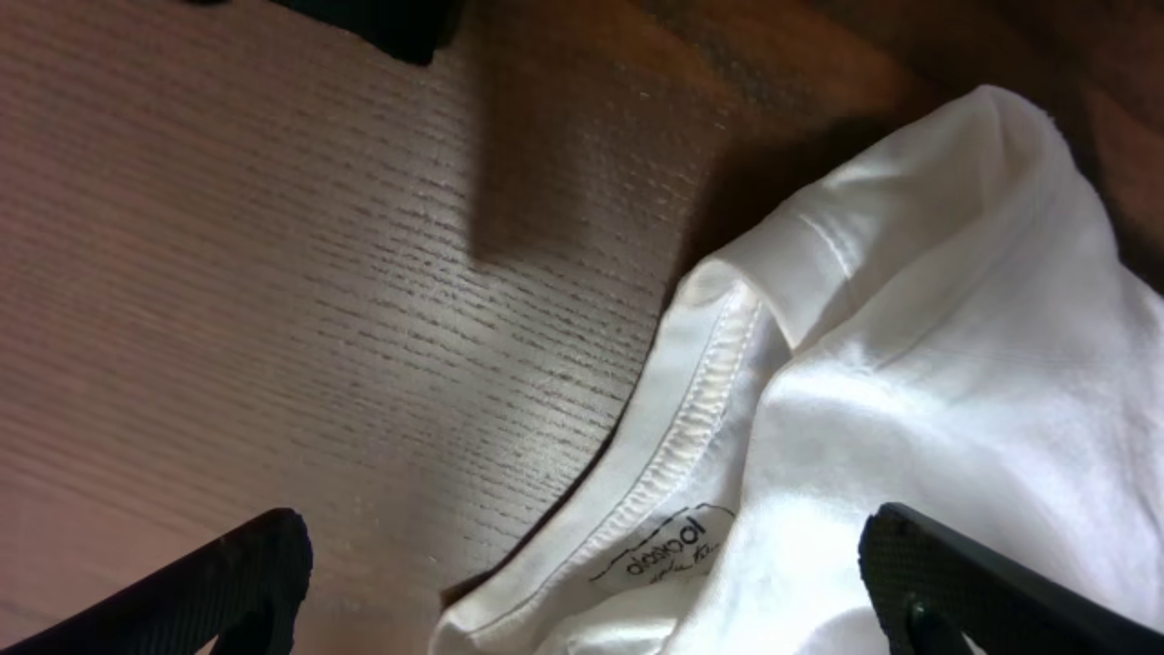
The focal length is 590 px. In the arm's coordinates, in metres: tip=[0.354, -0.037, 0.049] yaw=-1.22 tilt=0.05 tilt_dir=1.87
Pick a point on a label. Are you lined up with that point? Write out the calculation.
Label: pixel (673, 554)
Where the gripper would land: (594, 358)
Gap right in the image: about 0.024 m
Gap up in the image: about -0.063 m
Image right, in the arm's axes = (cos(yaw), sin(yaw)) = (cos(-1.22), sin(-1.22)) = (0.344, -0.939)
Image up, in the arm's axes = (-sin(yaw), cos(yaw)) = (0.939, 0.344)
Move = gap right * image right + gap up * image up = 0.024 * (0.344, -0.939) + (-0.063) * (0.939, 0.344) = (-0.051, -0.044) m
Target = tip + move = (0.354, -0.037) + (-0.051, -0.044) = (0.303, -0.081) m
Length of the move = sqrt((-0.051)^2 + (-0.044)^2) = 0.067 m
Lined up (within 0.02 m)? 0.067 >= 0.02, so no
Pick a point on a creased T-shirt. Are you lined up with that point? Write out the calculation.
Creased T-shirt: pixel (906, 353)
Where the gripper would land: (594, 358)
Gap right in the image: about 0.062 m
Gap up in the image: about 0.018 m
Image right, in the arm's axes = (cos(yaw), sin(yaw)) = (cos(-1.22), sin(-1.22)) = (0.344, -0.939)
Image up, in the arm's axes = (-sin(yaw), cos(yaw)) = (0.939, 0.344)
Move = gap right * image right + gap up * image up = 0.062 * (0.344, -0.939) + 0.018 * (0.939, 0.344) = (0.038, -0.052) m
Target = tip + move = (0.354, -0.037) + (0.038, -0.052) = (0.392, -0.089) m
Length of the move = sqrt(0.038^2 + (-0.052)^2) = 0.064 m
Lined up (within 0.02 m)? 0.064 >= 0.02, so no
